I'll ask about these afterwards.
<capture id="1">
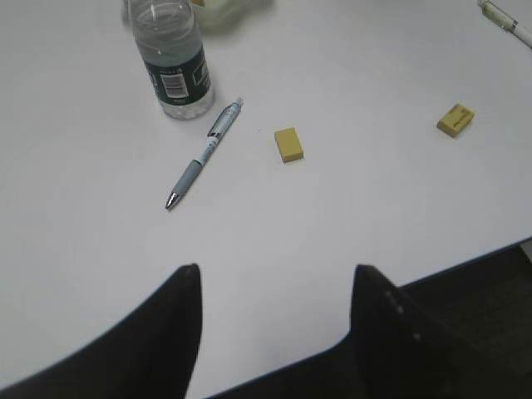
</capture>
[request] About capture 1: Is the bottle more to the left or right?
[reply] Left
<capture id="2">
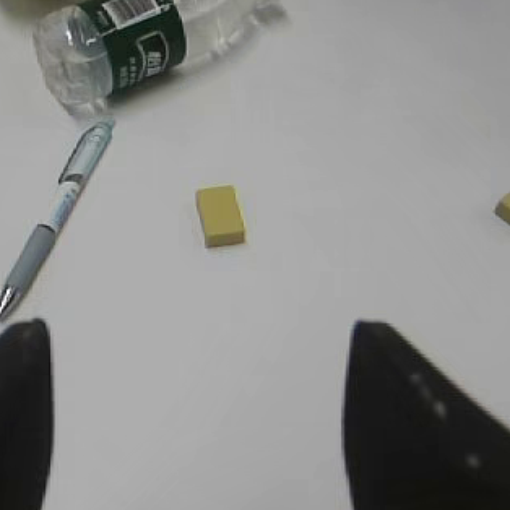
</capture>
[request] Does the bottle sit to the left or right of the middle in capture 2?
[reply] Left
